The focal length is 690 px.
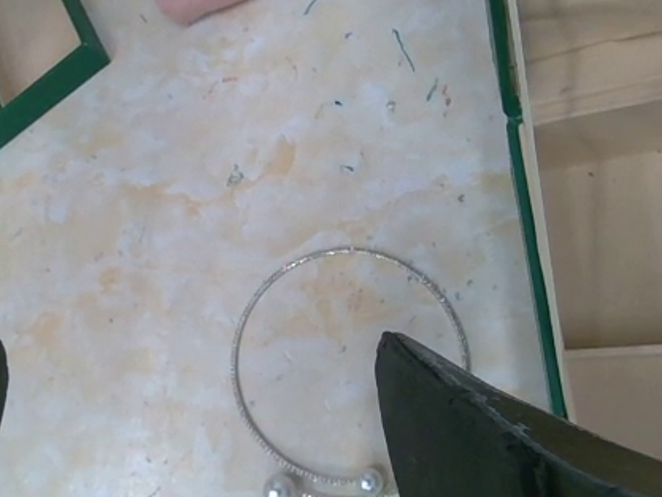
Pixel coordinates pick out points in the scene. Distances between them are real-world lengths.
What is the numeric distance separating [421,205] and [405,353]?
0.192 m

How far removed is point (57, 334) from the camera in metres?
0.357

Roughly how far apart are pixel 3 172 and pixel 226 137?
0.147m

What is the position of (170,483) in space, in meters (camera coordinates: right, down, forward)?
(-0.078, 0.114, 0.324)

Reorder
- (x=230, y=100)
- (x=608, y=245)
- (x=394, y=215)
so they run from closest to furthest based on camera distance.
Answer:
(x=608, y=245) < (x=394, y=215) < (x=230, y=100)

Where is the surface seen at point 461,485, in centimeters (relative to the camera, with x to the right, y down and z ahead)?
(1.9, 3.5, 10.6)

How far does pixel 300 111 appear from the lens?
34.5cm

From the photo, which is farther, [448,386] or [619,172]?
[619,172]

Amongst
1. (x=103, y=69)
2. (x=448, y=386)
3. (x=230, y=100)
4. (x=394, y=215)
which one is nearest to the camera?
(x=448, y=386)

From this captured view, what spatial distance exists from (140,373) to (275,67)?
0.172 metres

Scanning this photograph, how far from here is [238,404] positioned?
32.3cm

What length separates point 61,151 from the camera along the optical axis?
14.97 inches

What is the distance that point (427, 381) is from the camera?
0.121 m

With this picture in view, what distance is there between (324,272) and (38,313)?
6.51 inches

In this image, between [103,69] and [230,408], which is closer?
[230,408]

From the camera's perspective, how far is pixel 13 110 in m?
0.372

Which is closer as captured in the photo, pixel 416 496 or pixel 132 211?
pixel 416 496

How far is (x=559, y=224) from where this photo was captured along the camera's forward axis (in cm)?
29.7

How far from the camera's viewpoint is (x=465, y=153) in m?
0.320

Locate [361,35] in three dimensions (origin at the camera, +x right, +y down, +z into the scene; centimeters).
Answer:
(1.4, -10.4, 34.4)

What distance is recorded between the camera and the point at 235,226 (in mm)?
342

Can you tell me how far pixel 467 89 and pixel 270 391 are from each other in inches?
6.48

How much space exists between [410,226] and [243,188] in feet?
0.279
